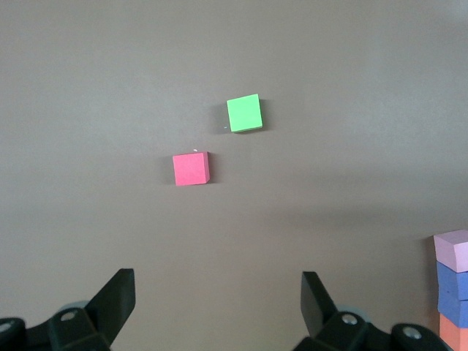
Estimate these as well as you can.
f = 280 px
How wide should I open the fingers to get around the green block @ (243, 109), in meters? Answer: 0.057 m.
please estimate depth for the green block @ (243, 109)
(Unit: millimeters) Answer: 531 mm.
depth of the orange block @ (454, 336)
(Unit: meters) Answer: 0.591 m.
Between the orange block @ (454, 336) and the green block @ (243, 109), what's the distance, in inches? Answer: 25.3 in.
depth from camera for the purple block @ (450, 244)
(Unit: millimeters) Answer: 558 mm.
